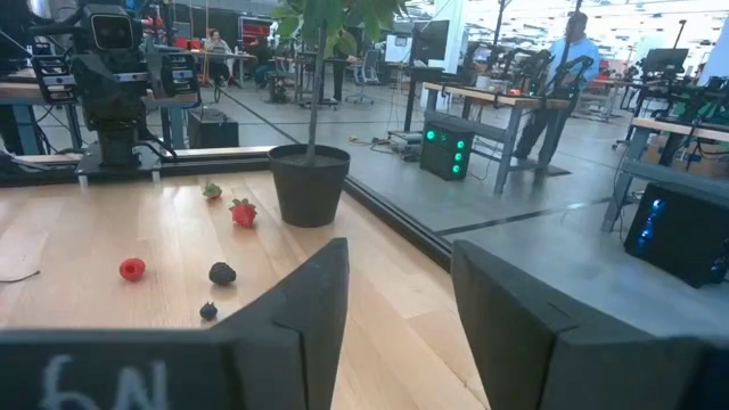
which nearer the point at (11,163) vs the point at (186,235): The point at (186,235).
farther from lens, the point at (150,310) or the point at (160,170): The point at (160,170).
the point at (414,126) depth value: 4312 millimeters.
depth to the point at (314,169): 493 millimeters.
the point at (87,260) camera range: 409 millimeters.
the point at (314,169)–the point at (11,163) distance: 499 millimeters.
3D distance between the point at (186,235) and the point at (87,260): 108 millimeters.
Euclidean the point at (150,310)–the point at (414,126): 4166 millimeters.
